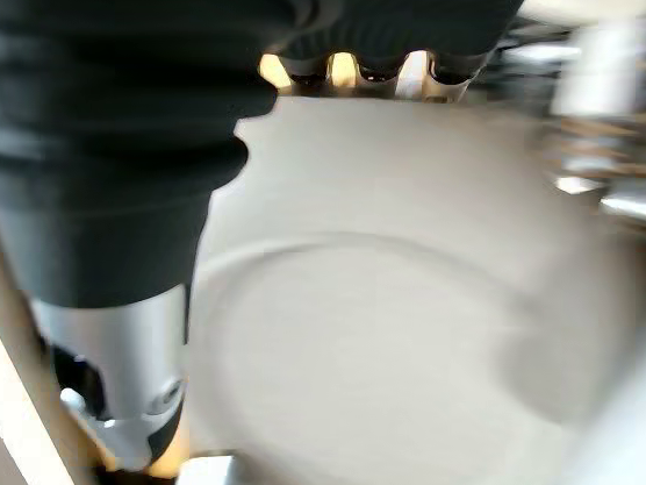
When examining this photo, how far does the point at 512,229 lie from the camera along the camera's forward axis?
109 mm

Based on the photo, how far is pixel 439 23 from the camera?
68 millimetres

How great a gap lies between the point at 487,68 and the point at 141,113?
9.4 centimetres

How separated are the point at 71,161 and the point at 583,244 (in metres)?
0.126

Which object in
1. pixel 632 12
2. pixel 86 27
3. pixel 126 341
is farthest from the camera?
pixel 632 12

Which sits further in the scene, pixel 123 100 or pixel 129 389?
pixel 129 389

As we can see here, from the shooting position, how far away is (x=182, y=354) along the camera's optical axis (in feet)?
0.253

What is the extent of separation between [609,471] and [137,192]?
0.551 feet

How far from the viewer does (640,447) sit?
0.395 feet

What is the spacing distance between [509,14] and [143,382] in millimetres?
95

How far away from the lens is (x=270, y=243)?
0.374 ft

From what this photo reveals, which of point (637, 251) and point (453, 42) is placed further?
point (637, 251)

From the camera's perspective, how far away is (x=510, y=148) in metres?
0.104

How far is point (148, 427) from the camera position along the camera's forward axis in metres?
0.079

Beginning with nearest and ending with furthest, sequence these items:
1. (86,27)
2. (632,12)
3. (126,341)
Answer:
(86,27) → (126,341) → (632,12)

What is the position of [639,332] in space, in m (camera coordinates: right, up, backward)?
(0.099, -0.028, -0.115)

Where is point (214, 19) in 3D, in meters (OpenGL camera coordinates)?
(-0.013, 0.026, -0.043)

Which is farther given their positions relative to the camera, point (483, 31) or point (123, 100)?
point (483, 31)

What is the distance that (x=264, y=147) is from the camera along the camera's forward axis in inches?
4.19

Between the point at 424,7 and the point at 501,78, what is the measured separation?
0.173ft

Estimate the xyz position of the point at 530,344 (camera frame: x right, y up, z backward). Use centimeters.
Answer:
(6.8, -3.4, -12.1)

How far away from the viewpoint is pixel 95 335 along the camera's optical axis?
0.060m

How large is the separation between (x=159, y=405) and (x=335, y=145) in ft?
0.263
